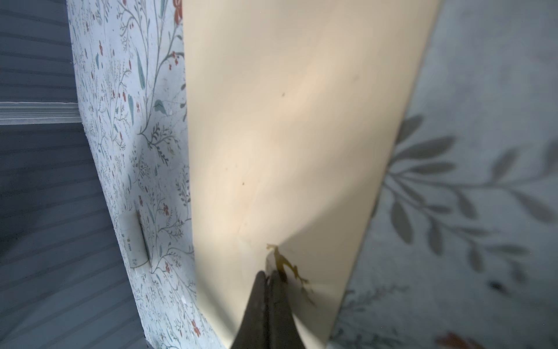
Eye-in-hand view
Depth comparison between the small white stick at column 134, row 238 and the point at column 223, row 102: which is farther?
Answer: the small white stick at column 134, row 238
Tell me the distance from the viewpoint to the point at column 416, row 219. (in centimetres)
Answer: 5.1 cm
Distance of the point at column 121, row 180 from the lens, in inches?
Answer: 13.7 in
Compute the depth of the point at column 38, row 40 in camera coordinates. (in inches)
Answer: 18.6 in
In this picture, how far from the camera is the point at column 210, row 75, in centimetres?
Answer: 9.8 cm
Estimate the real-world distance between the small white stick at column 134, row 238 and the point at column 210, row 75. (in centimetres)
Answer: 29.9 cm
